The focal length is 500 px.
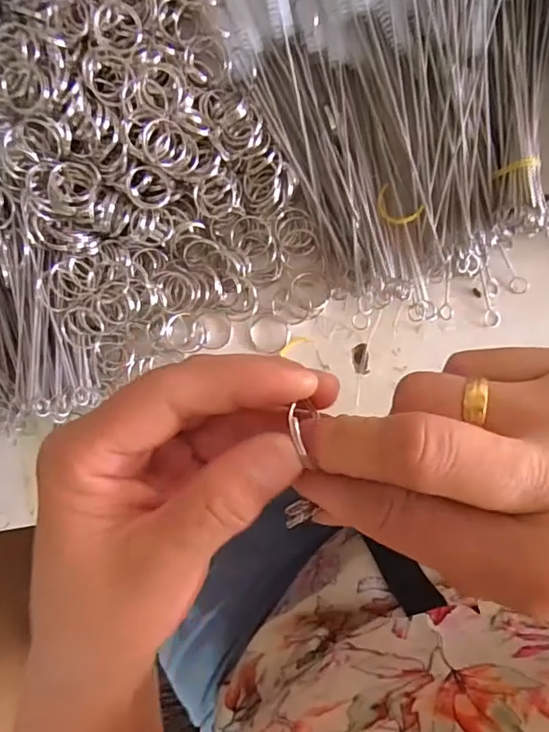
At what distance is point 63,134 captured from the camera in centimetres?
27.4

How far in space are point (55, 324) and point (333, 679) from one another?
0.787 ft

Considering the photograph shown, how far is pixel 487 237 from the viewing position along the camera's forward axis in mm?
287

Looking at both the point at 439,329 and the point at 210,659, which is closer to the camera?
the point at 439,329

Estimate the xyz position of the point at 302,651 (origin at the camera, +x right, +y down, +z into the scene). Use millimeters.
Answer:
(17, 171, 302)

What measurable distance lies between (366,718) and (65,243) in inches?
10.83

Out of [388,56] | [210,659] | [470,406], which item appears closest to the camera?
[470,406]

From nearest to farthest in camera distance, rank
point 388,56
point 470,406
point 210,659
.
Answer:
point 470,406 < point 388,56 < point 210,659

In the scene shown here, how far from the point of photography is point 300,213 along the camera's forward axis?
0.31 metres

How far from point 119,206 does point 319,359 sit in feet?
0.50

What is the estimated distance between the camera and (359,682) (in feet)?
0.74

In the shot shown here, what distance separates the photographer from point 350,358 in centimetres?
30.8

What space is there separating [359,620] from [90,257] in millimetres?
275

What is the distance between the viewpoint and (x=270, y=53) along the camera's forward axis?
287mm

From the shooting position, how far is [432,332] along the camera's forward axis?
0.30 meters

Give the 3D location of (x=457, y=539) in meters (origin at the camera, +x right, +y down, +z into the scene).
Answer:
(0.046, 0.043, 0.126)

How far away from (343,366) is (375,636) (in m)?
0.15

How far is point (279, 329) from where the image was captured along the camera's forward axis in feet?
1.02

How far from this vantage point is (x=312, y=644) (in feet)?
0.98

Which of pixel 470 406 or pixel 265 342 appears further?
pixel 265 342

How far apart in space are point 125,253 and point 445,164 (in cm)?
18.8

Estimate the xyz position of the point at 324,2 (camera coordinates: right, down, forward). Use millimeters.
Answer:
(27, -198, 275)

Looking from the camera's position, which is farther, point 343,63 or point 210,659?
point 210,659
